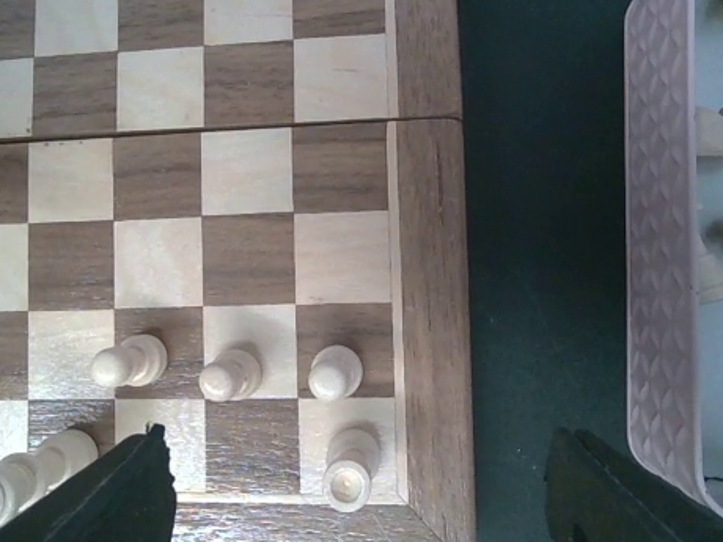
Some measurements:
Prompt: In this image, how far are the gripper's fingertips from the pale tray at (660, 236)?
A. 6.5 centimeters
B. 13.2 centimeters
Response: B

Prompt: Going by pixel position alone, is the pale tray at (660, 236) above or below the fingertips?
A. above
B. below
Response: A

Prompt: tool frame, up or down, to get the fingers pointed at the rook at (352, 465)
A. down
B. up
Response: A

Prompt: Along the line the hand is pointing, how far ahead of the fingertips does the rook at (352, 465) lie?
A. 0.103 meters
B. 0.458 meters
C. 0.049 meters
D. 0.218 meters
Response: C

